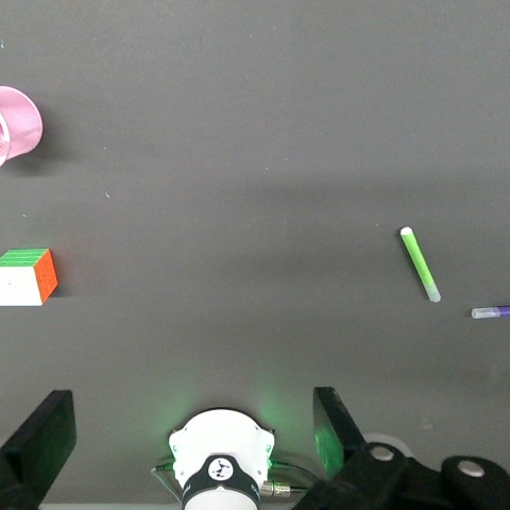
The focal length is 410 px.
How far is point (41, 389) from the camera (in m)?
0.702
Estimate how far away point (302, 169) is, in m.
0.540
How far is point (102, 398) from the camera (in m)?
0.711
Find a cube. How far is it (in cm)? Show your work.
Pixel: (23, 276)
Opposite edges: (23, 249), (23, 306)
Span in the image = 306 - 249 = 57 px
Physical span: about 8.2 cm
Distance from the camera = focal length * physical span / span in the image = 410 * 8.2 / 57 = 59.0 cm
